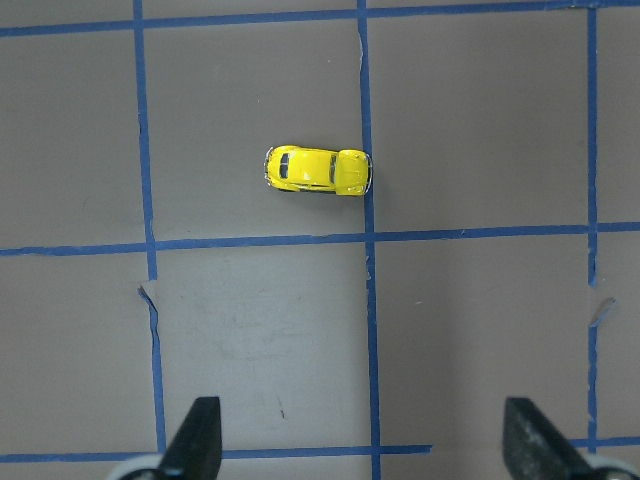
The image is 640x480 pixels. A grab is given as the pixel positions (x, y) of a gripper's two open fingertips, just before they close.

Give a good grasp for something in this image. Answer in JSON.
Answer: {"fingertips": [[316, 202], [319, 143]]}

